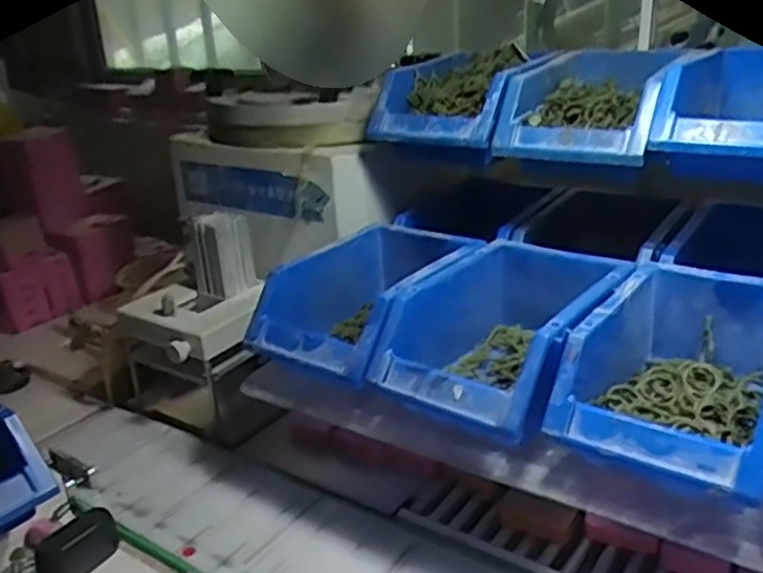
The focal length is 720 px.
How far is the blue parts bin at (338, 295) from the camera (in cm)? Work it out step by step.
Opposite edges: (245, 343), (482, 242)
Real size ≈ 21.9 cm
Size in pixels = √((482 - 245)² + (343 - 242)²) = 258 px
Depth = focal length · real size / size in pixels = 720 · 21.9 / 258 = 61.1 cm
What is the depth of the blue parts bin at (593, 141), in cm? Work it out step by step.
Opposite edges: (493, 156), (696, 52)
Real size ≈ 19.6 cm
Size in pixels = √((696 - 493)² + (156 - 52)²) = 228 px
Depth = focal length · real size / size in pixels = 720 · 19.6 / 228 = 61.9 cm
